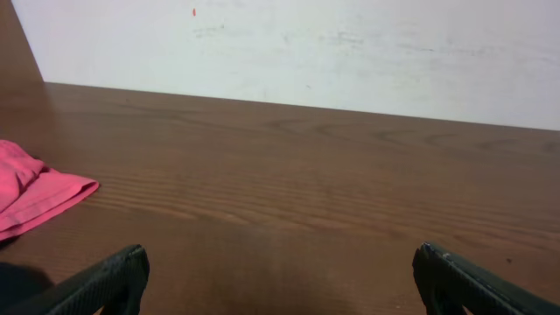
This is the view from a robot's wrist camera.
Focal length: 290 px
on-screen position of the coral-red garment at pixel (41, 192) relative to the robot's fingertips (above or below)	above
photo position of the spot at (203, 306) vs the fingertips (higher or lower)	lower
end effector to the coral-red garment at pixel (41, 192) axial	8 in
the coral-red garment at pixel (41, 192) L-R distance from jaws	left 11 in
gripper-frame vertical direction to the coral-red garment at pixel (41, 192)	down
